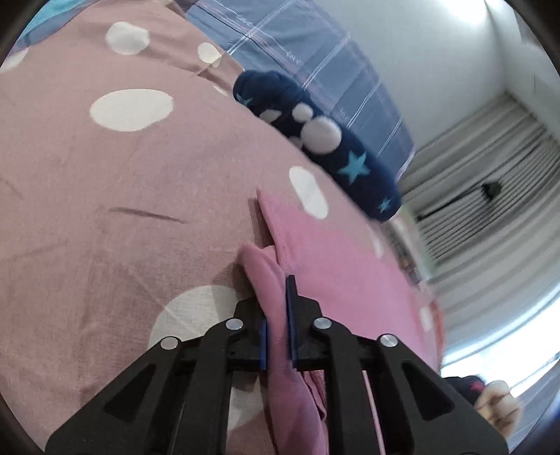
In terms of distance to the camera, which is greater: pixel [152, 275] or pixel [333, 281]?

pixel [333, 281]

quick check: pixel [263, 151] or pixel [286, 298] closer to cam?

pixel [286, 298]

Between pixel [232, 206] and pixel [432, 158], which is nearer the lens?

pixel [232, 206]

